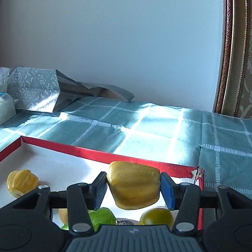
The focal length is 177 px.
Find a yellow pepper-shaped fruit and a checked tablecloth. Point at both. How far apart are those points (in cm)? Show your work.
Yellow pepper-shaped fruit: pixel (134, 185), depth ≈ 11.9 cm
Checked tablecloth: pixel (241, 146), depth ≈ 32.4 cm
Gap in the image plane ≈ 22.8 cm
Depth gap = 32.4 - 11.9 = 20.5 cm
Distance = sqrt(gap in the image plane^2 + depth gap^2) = sqrt(22.8^2 + 20.5^2) = 30.7 cm
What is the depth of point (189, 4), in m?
0.448
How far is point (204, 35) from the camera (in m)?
0.485
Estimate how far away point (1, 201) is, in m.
0.188
